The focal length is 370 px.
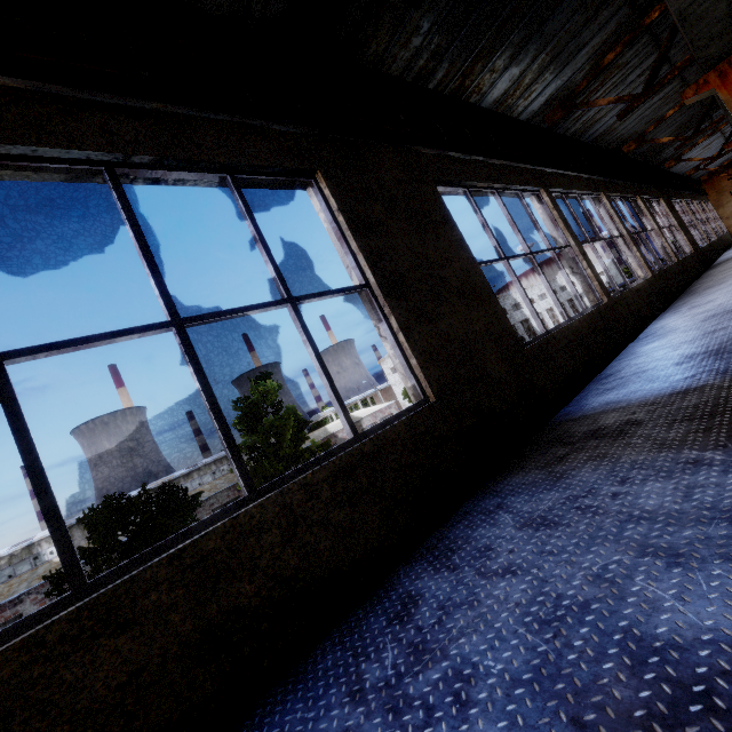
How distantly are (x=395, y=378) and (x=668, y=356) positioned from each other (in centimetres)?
5297

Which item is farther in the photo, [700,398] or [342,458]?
[700,398]

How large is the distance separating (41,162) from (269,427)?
1766cm

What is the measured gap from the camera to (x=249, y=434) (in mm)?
19812

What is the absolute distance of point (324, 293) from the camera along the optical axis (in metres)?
3.32

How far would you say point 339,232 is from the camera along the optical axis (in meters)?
3.73

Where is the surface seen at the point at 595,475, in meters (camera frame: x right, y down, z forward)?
(1.63, 0.78, 2.60)

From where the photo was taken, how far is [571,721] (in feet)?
3.72

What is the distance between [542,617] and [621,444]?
1862 millimetres

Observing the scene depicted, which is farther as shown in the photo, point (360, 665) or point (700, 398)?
point (700, 398)

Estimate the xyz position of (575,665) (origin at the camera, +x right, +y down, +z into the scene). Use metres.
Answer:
(0.75, 1.06, 1.30)

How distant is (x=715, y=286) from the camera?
9.11 metres

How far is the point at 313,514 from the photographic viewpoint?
247cm

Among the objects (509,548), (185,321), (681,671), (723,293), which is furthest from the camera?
(723,293)

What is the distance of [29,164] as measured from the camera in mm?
2354

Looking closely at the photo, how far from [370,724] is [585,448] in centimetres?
261

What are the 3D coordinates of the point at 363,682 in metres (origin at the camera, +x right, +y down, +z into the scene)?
(-0.01, 1.49, 1.72)

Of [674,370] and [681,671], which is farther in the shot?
[674,370]

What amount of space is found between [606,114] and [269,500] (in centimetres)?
1331

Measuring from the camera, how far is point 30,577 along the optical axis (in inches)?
735

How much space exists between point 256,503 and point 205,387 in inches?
32.9

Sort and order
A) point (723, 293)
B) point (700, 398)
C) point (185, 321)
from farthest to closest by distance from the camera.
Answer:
1. point (723, 293)
2. point (700, 398)
3. point (185, 321)

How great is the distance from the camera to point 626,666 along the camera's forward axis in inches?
47.8
